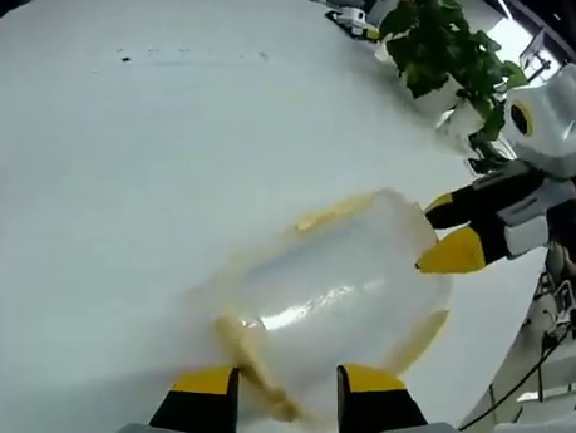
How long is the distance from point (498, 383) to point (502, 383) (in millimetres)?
79

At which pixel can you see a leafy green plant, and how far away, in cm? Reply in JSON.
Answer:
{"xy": [447, 50], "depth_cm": 37.5}

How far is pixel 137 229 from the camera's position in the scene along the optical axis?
0.18 meters

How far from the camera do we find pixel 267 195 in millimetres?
239

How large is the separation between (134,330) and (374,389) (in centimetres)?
15.4

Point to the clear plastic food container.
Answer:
(338, 304)

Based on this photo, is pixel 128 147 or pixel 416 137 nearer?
pixel 128 147

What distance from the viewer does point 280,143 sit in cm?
27.5

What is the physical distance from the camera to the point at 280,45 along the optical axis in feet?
1.30

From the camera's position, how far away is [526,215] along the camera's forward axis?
12.0cm

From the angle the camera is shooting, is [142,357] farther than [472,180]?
No

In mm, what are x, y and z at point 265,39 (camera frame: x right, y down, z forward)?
(-43, -312, 392)

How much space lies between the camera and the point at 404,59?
481 mm

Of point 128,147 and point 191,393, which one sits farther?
point 128,147

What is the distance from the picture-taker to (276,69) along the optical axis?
0.35 metres

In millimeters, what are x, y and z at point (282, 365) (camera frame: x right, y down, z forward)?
(-5, 105, 168)

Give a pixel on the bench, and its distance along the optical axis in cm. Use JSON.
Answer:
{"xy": [93, 191], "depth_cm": 17.8}

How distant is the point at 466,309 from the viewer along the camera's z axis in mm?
275

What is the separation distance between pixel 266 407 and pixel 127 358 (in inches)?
4.10

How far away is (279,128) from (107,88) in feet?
0.70
